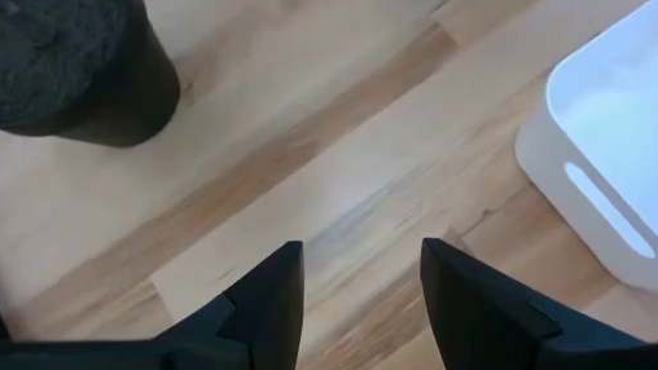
<question>Nearer to camera: the spot at pixel (549, 293), or the spot at pixel (86, 71)?</question>
<answer>The spot at pixel (86, 71)</answer>
<question>Find any basket and give the pixel.</question>
<answer>(631, 168)</answer>
<question>Quick one: depth of the spot at pixel (520, 106)? In m, please. A rough figure will do.</question>
<answer>0.30 metres</answer>
